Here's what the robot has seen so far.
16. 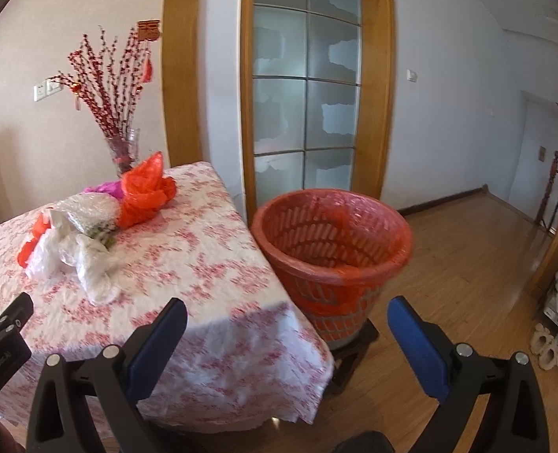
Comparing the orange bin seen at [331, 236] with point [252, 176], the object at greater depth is point [252, 176].
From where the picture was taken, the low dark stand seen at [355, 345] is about 0.493 metres away.
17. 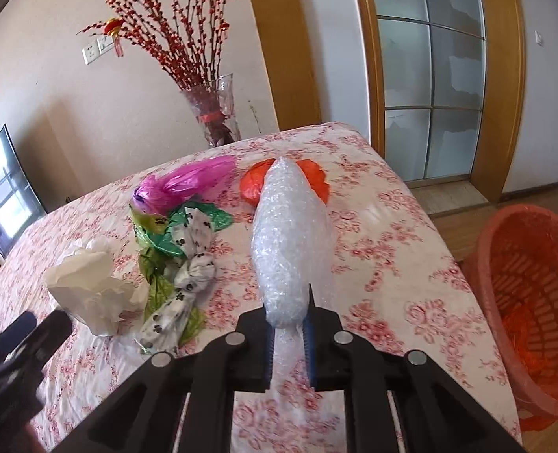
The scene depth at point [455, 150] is 1.238 metres.
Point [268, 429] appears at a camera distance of 0.113 metres.
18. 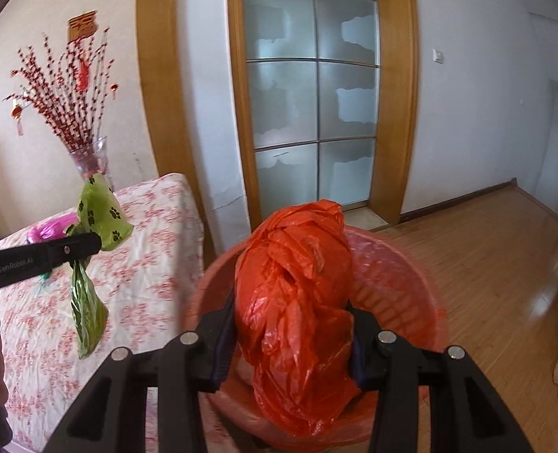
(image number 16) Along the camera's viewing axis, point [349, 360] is 0.613 metres out.
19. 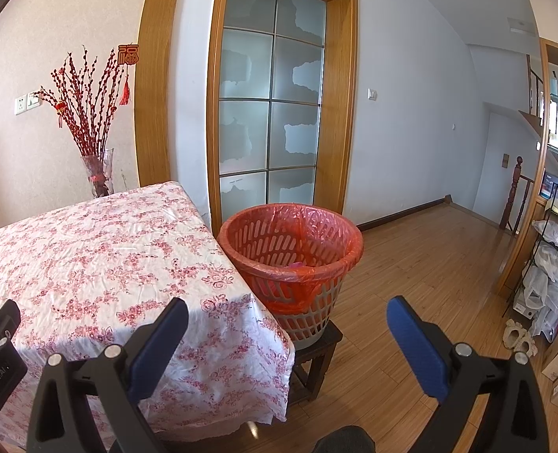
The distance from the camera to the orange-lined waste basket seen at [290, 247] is 0.629 metres.
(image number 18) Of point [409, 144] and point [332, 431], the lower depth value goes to point [332, 431].
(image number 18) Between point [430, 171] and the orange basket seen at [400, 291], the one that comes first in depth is the orange basket seen at [400, 291].
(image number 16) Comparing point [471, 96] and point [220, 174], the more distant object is point [471, 96].
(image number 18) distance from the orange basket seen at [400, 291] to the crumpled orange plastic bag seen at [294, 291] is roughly 0.261 metres
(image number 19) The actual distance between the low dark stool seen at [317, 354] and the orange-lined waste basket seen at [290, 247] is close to 0.291 metres.
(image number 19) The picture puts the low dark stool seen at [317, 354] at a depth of 0.552 metres.
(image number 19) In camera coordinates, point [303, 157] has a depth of 1.868 metres.
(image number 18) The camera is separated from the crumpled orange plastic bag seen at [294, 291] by 0.081 metres.
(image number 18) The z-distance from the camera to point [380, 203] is 1.661 metres.
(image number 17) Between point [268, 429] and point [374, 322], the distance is 0.106 metres.
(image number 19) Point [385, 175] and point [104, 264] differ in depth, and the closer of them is point [104, 264].
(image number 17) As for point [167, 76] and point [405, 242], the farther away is point [167, 76].
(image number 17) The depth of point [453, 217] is 1.194 metres.
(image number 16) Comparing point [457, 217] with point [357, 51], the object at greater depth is point [457, 217].
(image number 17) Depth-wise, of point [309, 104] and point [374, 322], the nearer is point [374, 322].
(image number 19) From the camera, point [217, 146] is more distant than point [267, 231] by 0.572 metres.
